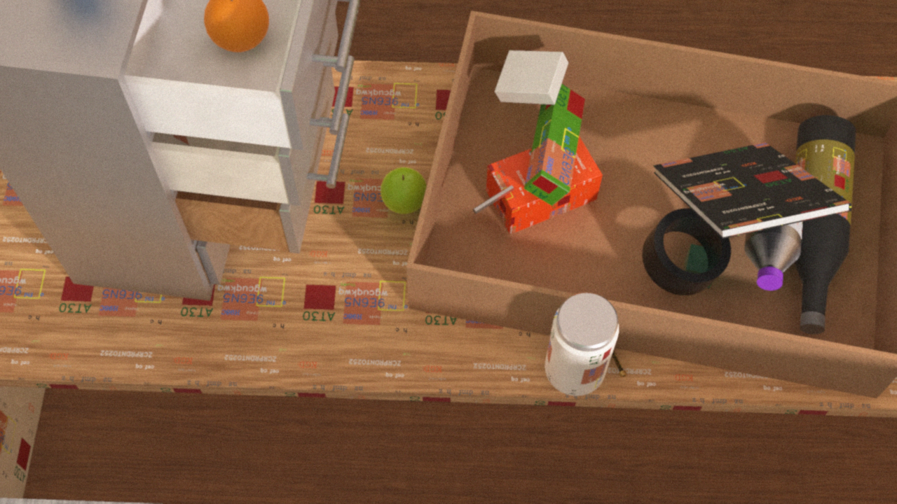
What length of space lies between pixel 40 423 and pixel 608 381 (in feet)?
4.618

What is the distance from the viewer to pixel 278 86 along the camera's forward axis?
3.747 ft

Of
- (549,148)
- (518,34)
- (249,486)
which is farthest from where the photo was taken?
(249,486)

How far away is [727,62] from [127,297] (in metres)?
0.853

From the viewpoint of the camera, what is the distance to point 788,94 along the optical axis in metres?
1.613

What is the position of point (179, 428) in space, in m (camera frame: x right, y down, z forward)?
(-0.551, 0.362, 2.417)

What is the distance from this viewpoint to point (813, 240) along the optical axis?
1.499 metres

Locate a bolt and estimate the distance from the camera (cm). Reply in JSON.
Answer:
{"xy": [619, 365], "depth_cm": 149.0}

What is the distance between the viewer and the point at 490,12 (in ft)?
9.558

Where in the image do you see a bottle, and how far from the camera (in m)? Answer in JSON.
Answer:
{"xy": [830, 234], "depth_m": 1.497}

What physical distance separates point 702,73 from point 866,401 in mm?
485

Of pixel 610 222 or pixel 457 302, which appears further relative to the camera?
pixel 610 222

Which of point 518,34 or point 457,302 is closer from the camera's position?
point 457,302

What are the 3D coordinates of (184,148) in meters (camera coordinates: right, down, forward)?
(-0.279, -0.109, 1.250)

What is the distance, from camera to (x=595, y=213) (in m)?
1.596

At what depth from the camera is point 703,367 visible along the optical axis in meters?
1.497

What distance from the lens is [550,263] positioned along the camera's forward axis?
156.1cm

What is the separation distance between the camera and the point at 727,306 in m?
1.533

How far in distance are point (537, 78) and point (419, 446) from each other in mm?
1068
